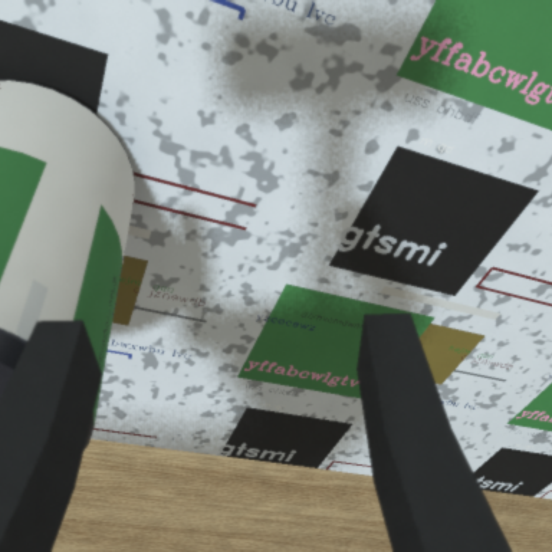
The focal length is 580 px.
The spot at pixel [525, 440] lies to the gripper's right.
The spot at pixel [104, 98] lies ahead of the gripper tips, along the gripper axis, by 4 inches.
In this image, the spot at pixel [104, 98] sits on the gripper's left.
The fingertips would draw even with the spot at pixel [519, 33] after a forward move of 5 inches.
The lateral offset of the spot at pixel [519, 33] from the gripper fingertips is 4 inches right.
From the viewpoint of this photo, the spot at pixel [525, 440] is 15 inches away.
